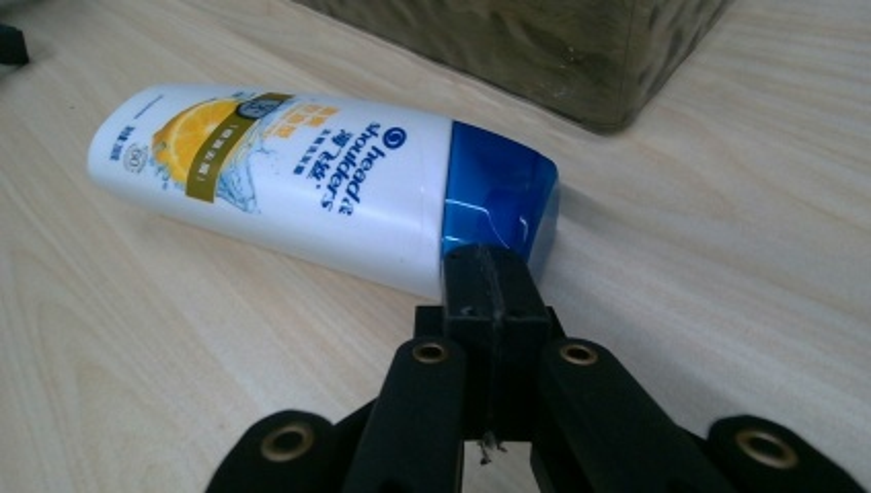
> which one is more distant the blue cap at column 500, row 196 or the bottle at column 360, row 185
The bottle
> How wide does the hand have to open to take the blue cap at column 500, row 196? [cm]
2.6 centimeters
